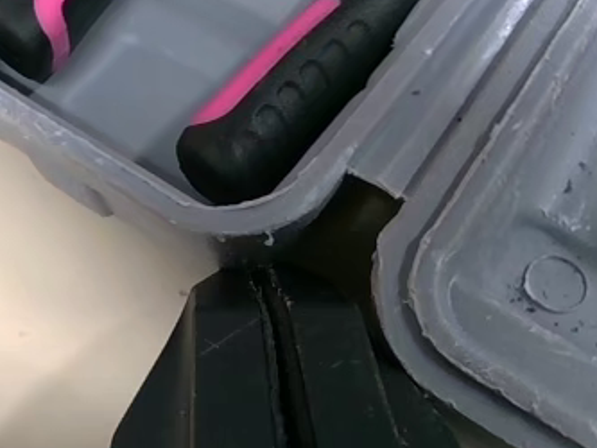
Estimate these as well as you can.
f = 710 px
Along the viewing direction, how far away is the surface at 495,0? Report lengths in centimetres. 10.1 centimetres.
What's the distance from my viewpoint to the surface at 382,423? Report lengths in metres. 0.069 metres.
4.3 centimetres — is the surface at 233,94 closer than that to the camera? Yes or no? No.
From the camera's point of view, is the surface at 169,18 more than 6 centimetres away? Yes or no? Yes.
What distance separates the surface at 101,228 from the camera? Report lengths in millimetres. 103 millimetres.
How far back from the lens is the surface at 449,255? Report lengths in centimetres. 8.2 centimetres.
